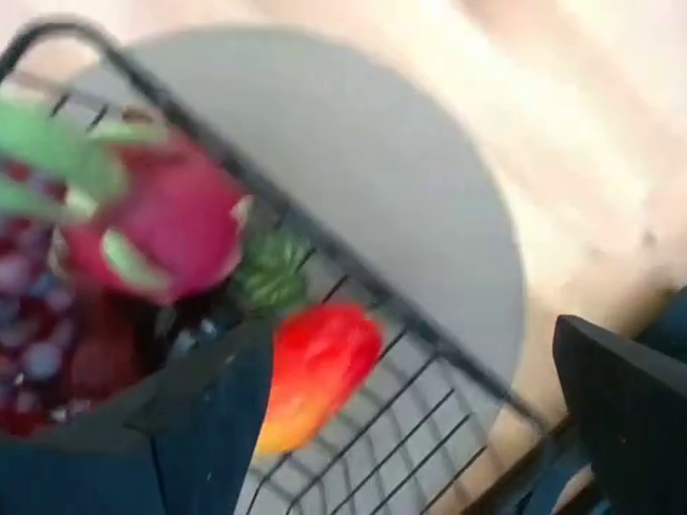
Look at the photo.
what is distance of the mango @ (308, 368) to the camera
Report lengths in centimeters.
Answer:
Somewhere near 27.1 centimeters.
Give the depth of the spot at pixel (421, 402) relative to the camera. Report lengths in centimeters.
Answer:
I'd estimate 33.2 centimeters.
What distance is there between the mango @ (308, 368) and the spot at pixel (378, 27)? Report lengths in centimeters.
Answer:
21.6 centimeters or so.
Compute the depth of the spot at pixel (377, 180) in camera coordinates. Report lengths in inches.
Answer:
It's about 12.1 inches away.
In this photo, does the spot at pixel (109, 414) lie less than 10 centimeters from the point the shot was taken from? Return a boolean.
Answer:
true
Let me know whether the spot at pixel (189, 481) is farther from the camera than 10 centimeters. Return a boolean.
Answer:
false
